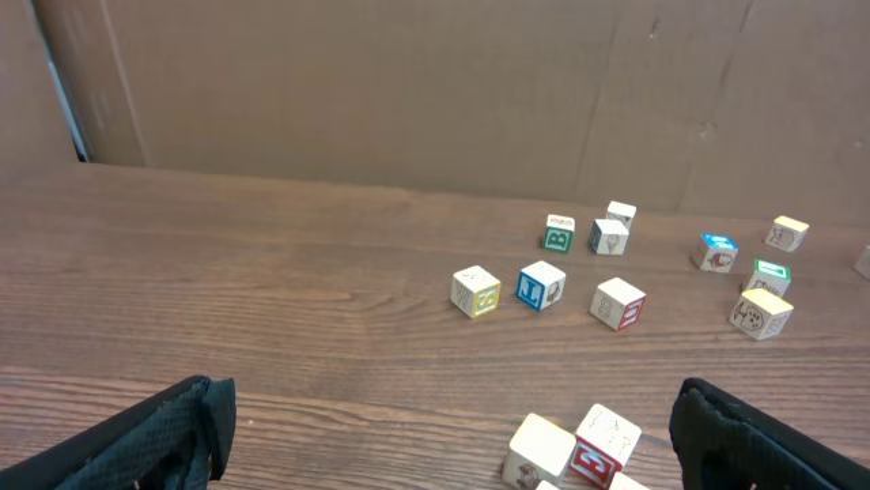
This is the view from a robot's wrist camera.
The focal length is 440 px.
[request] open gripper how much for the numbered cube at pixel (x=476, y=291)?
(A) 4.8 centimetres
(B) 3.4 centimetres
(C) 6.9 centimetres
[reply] A
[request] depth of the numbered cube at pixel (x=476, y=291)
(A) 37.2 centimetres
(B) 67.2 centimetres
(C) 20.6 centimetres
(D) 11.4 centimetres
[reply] A
